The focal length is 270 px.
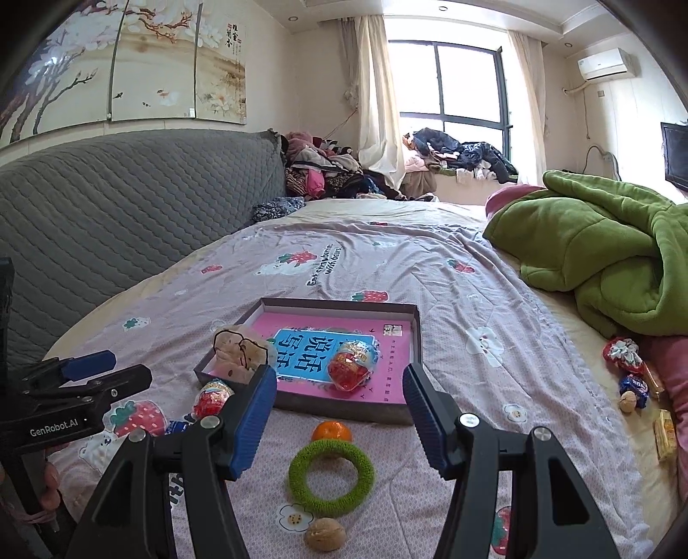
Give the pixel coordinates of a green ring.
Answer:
[331,477]

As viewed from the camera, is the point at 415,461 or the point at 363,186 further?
the point at 363,186

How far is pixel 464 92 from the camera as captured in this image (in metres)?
2.334

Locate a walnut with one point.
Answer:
(326, 533)

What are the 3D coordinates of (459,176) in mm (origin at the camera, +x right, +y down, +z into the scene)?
(1254, -1334, 2395)

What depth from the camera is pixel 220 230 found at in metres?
1.147

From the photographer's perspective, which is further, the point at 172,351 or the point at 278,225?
the point at 278,225

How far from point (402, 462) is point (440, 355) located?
7.36 inches

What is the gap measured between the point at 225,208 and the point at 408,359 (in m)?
1.189

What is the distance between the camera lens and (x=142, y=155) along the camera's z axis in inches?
26.18

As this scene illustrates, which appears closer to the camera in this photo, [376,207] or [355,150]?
[376,207]

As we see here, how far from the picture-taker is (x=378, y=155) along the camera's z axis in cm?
220.1

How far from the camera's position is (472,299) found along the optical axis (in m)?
0.489

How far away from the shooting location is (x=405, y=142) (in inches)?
97.34

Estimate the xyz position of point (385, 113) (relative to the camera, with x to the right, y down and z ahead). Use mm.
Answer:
(425, -1817, 2062)

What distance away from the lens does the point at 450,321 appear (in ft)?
1.449

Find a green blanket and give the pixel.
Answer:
(602,253)

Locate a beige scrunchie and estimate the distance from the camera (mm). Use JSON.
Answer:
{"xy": [234, 355], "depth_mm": 340}

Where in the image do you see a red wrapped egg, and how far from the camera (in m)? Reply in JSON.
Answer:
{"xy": [351, 366], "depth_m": 0.306}

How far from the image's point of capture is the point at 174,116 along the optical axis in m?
0.923

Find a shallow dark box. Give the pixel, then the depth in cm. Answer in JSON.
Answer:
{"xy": [344, 411], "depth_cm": 27.9}

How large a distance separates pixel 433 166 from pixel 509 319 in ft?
8.346

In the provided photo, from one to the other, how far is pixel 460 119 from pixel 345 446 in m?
3.698
